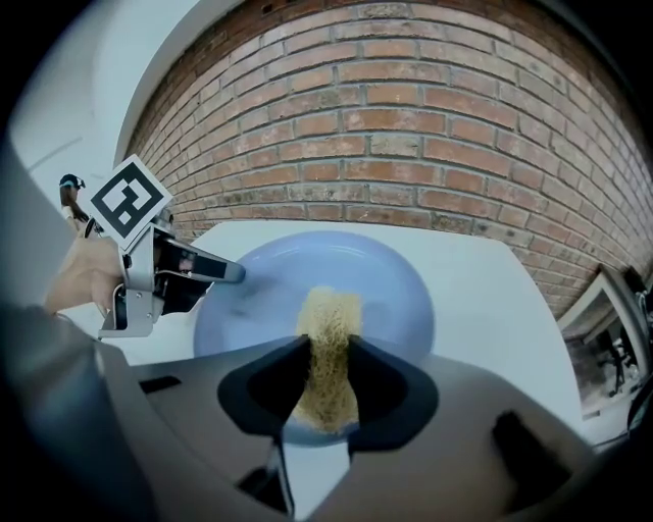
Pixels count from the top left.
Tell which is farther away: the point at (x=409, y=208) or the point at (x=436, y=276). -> The point at (x=409, y=208).
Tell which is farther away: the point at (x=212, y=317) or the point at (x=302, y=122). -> The point at (x=302, y=122).
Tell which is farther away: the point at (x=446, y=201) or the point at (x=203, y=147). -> The point at (x=203, y=147).
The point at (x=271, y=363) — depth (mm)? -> 64 mm.
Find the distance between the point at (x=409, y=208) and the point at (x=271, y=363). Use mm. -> 435 mm.
